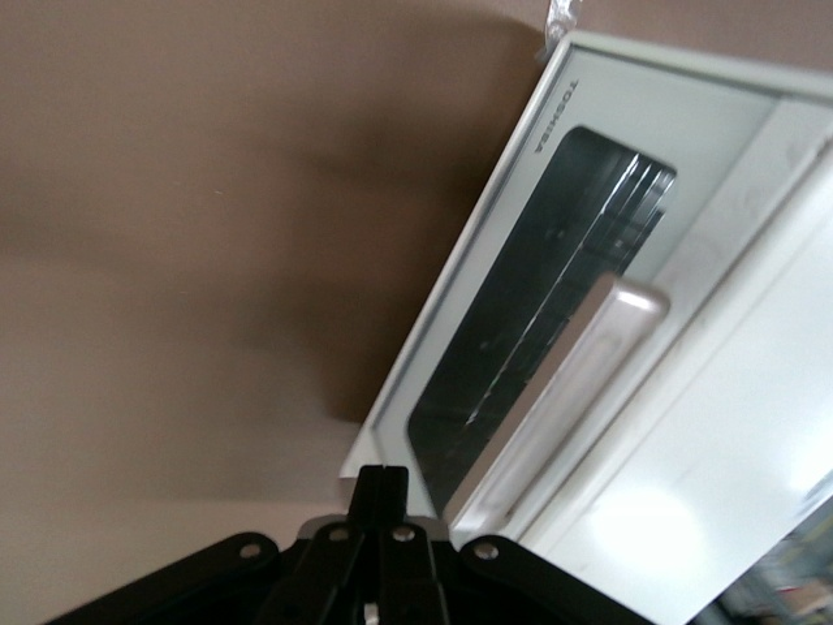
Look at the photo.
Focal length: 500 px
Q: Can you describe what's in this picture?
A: A black gripper is in front of a white Toshiba appliance with a dark window and a long handle, seen at a tilt beside a plain brownish surface.
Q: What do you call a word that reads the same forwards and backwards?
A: A palindrome
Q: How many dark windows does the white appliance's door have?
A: Just one
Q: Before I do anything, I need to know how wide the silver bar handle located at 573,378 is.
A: 2.5 centimeters.
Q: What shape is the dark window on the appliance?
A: A long rectangle with rounded corners
